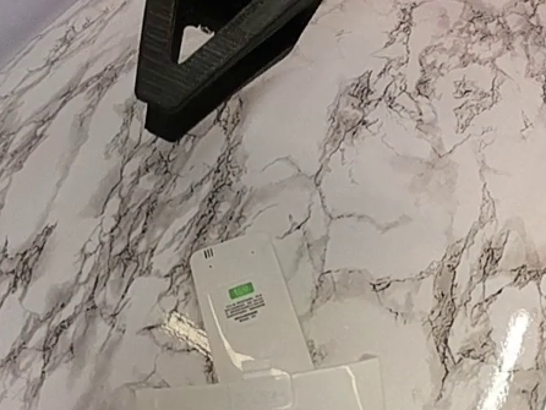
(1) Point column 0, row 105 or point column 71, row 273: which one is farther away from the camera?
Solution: Point column 0, row 105.
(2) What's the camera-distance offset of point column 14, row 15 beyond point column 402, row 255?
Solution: 245 mm.
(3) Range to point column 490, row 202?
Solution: 269 mm.
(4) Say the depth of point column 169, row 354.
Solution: 246 mm.
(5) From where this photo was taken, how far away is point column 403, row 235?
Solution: 267 mm.
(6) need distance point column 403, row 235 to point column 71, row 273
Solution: 245 mm.
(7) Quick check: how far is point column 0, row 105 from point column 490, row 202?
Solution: 544 mm.
